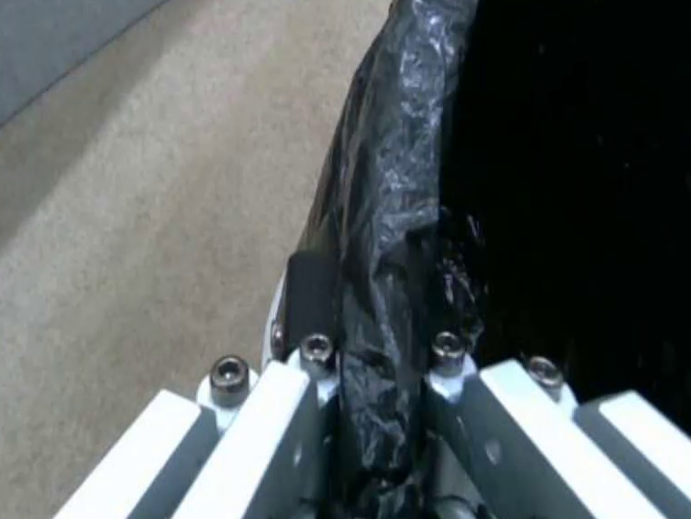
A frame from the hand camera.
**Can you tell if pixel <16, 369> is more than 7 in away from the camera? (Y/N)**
Y.

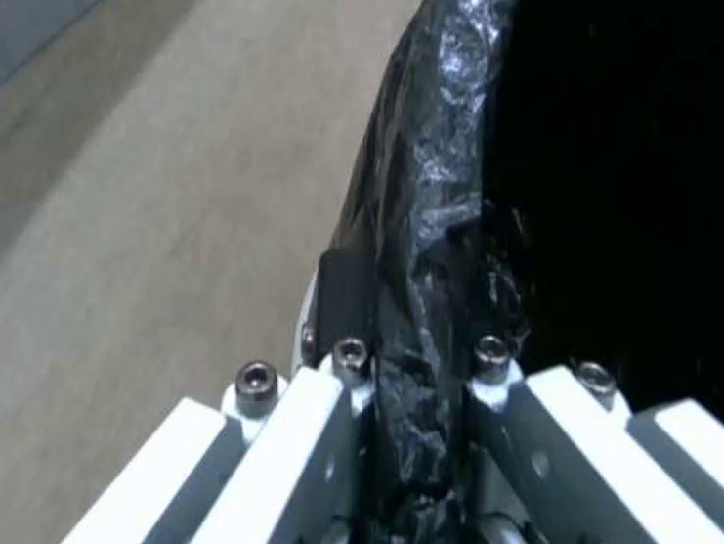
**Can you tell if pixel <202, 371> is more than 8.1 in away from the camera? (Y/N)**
Y.

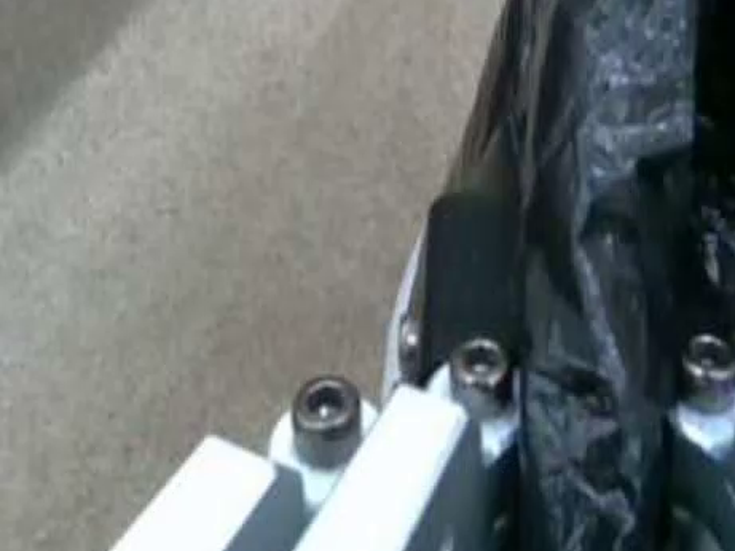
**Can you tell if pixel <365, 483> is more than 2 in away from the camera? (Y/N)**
Y.

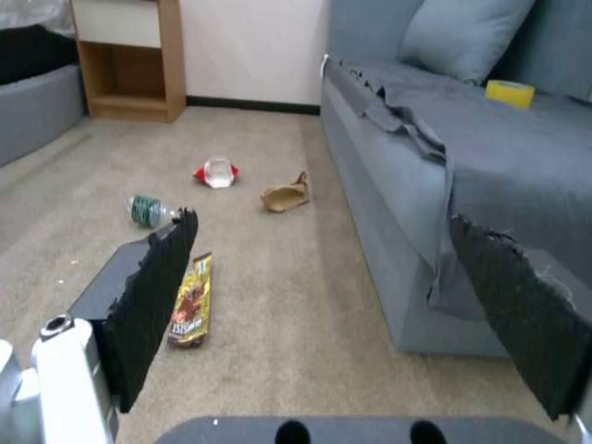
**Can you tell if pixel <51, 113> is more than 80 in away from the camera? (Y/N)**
N.

